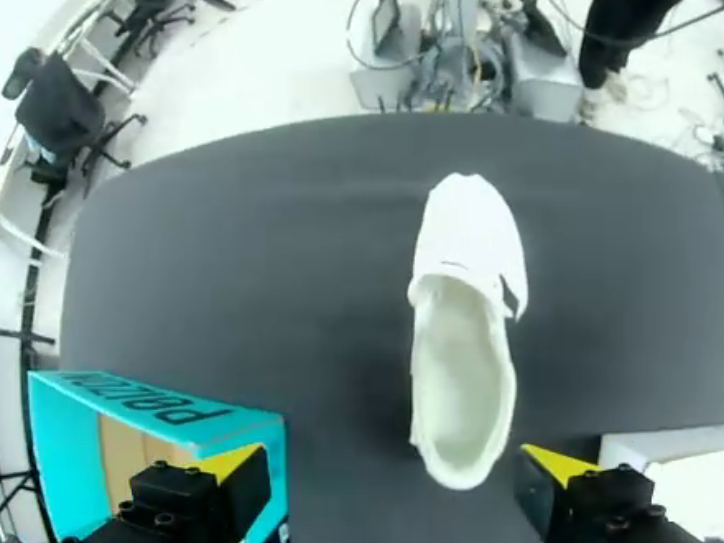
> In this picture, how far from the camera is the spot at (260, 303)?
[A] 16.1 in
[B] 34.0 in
A
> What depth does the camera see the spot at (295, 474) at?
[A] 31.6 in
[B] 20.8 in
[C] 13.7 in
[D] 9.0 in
C
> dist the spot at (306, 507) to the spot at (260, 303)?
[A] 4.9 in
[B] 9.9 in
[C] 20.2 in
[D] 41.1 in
B
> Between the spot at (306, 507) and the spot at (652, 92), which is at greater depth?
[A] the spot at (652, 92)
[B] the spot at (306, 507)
A
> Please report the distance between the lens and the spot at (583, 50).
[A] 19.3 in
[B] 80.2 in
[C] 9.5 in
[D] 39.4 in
D
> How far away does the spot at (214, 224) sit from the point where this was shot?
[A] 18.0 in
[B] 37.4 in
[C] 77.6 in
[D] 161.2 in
A
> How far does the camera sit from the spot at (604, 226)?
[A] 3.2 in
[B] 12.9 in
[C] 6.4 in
B
